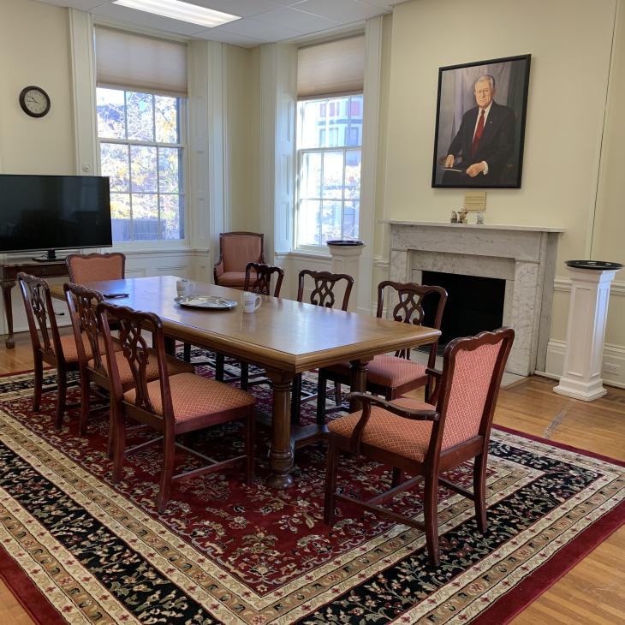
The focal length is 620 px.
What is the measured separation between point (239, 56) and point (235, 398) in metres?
5.32

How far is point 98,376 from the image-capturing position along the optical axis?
318 centimetres

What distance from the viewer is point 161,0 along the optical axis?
18.3ft

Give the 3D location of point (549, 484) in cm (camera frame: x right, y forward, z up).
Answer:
(116, 303, -84)

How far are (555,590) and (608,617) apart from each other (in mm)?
185

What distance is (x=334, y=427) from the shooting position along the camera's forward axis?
2.51 meters

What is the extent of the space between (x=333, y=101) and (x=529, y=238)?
9.43 feet

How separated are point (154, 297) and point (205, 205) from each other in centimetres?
331

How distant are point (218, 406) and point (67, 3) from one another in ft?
15.1

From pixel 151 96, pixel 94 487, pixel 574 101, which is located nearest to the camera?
pixel 94 487

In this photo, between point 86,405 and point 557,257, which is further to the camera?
point 557,257

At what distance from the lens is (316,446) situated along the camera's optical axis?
132 inches

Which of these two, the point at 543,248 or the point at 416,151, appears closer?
the point at 543,248

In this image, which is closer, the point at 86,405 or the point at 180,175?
the point at 86,405

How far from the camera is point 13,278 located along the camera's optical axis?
518cm

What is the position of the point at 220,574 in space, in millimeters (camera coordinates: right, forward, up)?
(-326, 2195, -927)

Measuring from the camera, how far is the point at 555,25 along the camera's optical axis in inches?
176

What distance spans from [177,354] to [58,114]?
2601 mm

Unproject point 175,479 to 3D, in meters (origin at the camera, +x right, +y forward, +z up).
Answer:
(-0.58, 2.65, -0.72)

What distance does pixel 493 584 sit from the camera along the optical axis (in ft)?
7.23

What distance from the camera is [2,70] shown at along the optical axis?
5375 mm

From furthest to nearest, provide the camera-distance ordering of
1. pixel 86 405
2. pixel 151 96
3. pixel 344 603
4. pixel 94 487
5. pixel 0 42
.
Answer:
1. pixel 151 96
2. pixel 0 42
3. pixel 86 405
4. pixel 94 487
5. pixel 344 603

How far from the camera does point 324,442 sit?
11.1 feet
